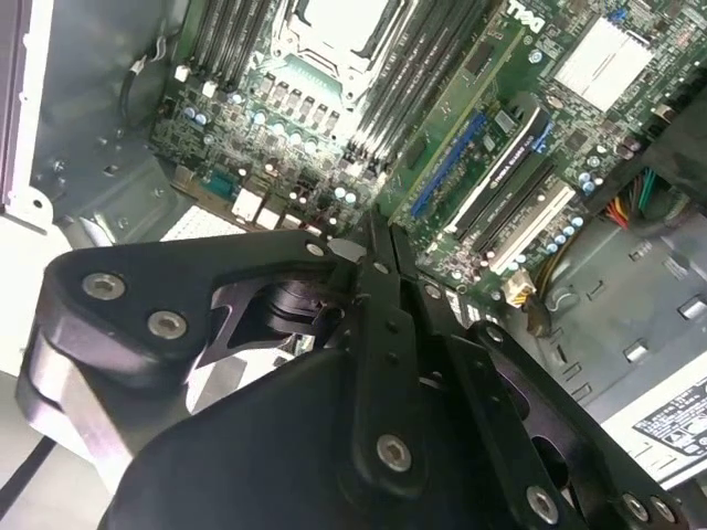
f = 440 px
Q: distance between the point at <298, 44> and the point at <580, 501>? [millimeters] 289 millimeters
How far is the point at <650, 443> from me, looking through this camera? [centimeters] 25.4 centimeters
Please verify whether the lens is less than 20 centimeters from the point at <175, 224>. No
